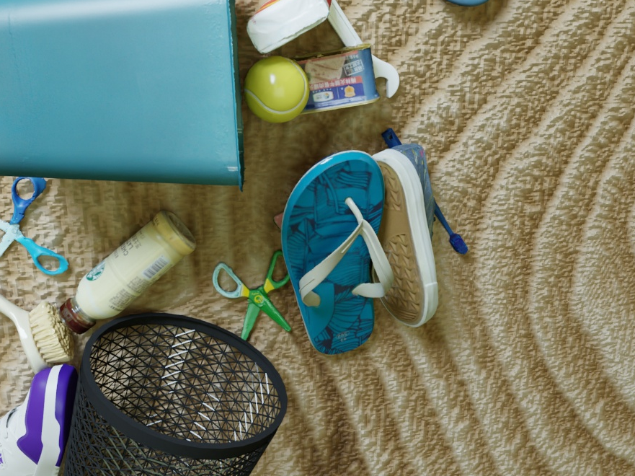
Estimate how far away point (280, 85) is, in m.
0.62
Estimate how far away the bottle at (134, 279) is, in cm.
72.7
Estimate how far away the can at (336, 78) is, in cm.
70.4
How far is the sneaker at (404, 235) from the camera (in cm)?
77.5
